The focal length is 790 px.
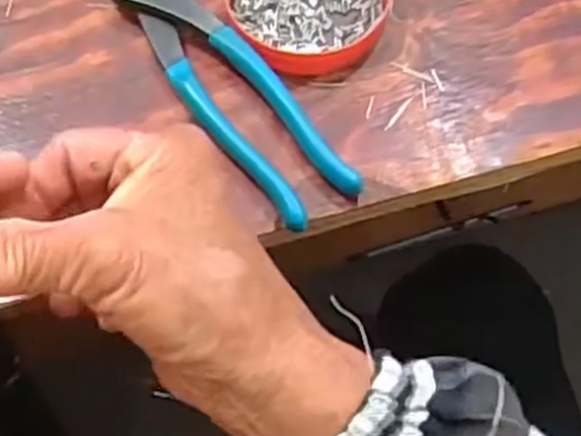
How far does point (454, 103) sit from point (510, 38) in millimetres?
49

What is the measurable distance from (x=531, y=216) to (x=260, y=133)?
35.67 inches

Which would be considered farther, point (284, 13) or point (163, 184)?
point (284, 13)

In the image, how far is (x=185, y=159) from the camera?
0.260m

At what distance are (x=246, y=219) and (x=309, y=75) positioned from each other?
0.080 meters

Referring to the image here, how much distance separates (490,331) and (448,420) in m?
0.346

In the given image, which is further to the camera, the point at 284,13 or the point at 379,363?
the point at 284,13

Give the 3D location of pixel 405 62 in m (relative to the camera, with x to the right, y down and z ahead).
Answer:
(0.055, -0.075, 0.380)

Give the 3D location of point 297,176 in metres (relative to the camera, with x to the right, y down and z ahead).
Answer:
(0.003, -0.018, 0.353)

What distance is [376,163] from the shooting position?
35.8 cm

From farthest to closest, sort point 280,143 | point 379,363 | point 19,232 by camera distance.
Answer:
point 280,143, point 379,363, point 19,232

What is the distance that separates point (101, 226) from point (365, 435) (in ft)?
0.333

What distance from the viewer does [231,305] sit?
235 millimetres

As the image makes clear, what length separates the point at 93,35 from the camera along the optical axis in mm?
387

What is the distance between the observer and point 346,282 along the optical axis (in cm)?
117.3

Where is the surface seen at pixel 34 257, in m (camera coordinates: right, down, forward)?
(-0.076, 0.012, 0.231)

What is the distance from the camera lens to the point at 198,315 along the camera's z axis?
0.232 meters

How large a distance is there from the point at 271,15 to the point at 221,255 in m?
0.185

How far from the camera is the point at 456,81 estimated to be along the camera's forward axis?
0.378 metres

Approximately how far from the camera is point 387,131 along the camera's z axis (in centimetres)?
36.5

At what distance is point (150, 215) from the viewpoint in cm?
24.2

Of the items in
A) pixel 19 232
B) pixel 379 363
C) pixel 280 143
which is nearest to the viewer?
pixel 19 232
